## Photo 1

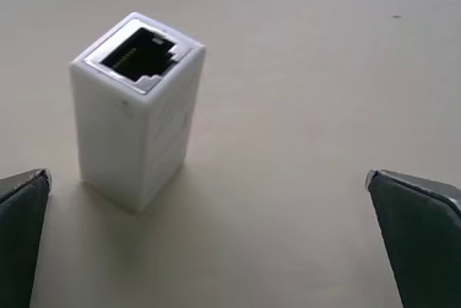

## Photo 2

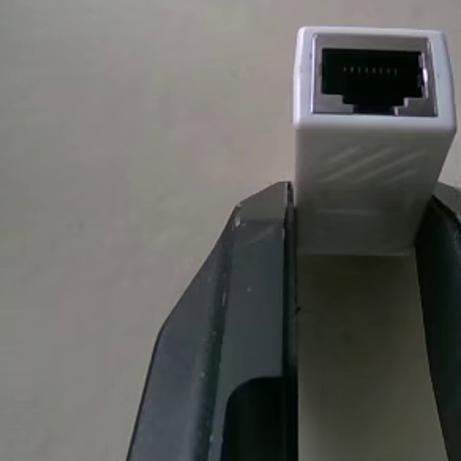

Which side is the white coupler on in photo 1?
left
